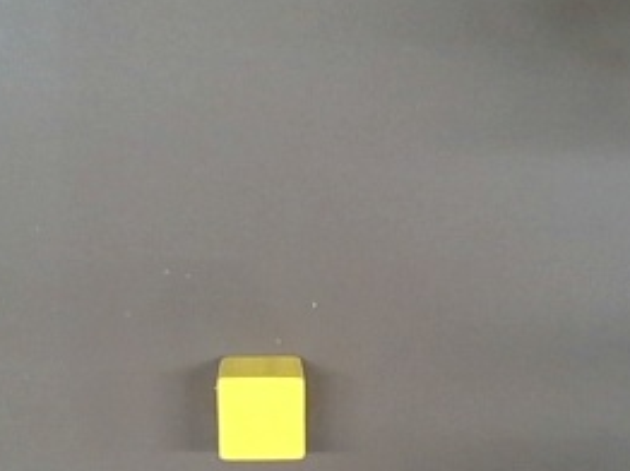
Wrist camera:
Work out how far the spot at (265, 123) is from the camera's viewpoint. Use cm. ~54.9 centimetres.
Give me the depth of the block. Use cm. ~51.7 centimetres.
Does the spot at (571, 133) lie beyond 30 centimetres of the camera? Yes.
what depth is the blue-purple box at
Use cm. Not in frame.
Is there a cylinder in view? No.
